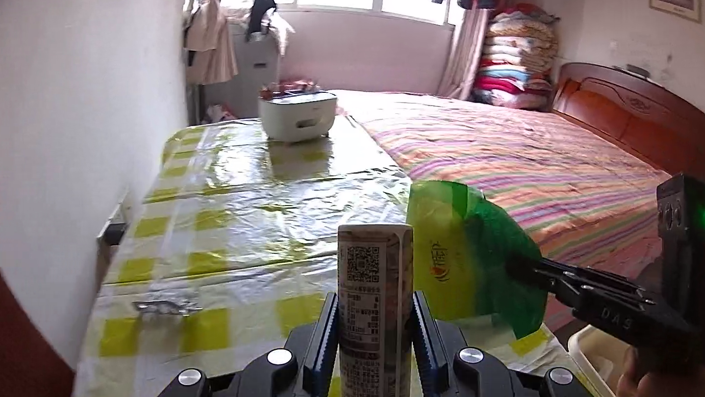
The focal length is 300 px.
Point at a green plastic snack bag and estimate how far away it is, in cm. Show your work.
Location: (466, 238)
Opposite edges: (461, 318), (489, 201)
Apparent size = √((489 - 461)² + (318 - 201)²) = 120 px
Physical size ≈ 9.1 cm
Distance = focal length · physical size / apparent size = 300 · 9.1 / 120 = 22.8 cm
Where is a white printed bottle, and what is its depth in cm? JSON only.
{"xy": [373, 254], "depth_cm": 9.8}
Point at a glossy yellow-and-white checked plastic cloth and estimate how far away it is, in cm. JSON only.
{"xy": [240, 216], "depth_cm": 45.5}
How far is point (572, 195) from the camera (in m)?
0.675
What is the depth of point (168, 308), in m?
0.273
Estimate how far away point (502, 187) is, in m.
0.636
